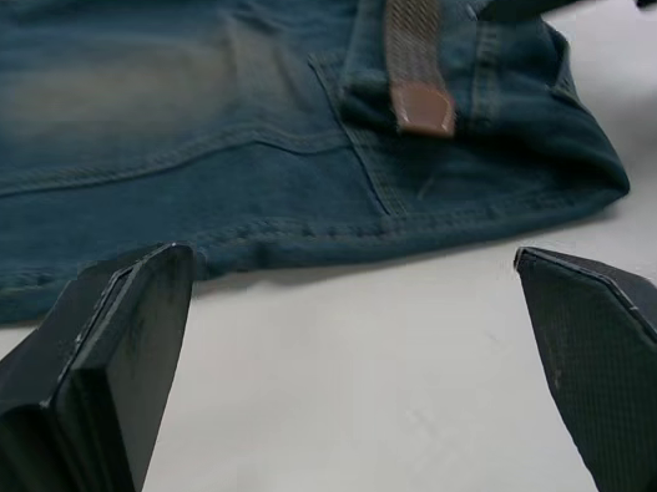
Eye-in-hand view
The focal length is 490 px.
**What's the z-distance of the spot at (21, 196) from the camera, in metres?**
0.221 metres.

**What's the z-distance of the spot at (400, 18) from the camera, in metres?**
0.279 metres.

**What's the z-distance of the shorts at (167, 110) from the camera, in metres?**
0.260 metres.

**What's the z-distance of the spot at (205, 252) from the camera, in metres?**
0.205 metres.

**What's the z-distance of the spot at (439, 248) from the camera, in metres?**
0.217 metres.

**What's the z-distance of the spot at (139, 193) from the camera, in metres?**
0.227 metres.

